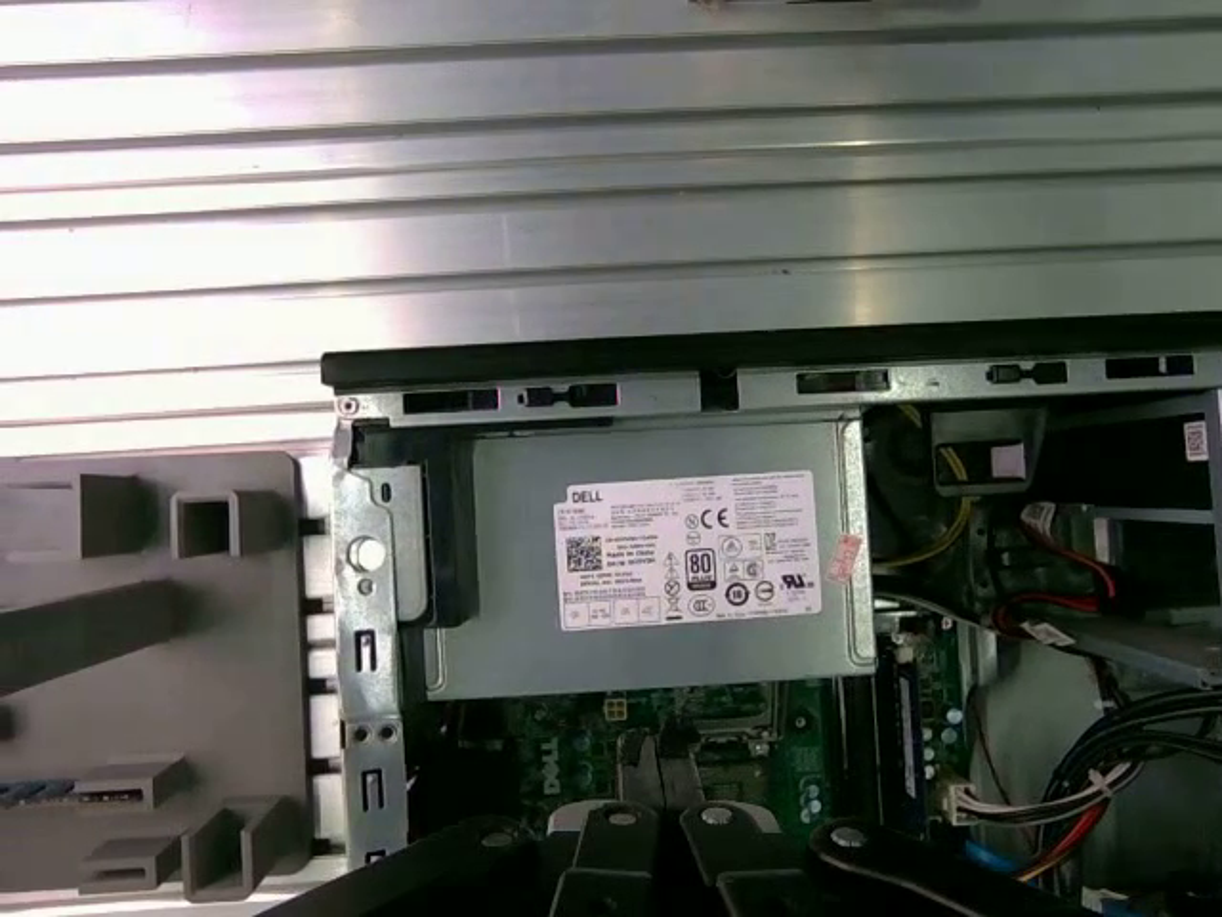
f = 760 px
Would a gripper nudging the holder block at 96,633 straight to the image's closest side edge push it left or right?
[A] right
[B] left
B
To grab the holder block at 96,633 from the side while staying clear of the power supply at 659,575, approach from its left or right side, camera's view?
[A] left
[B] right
A
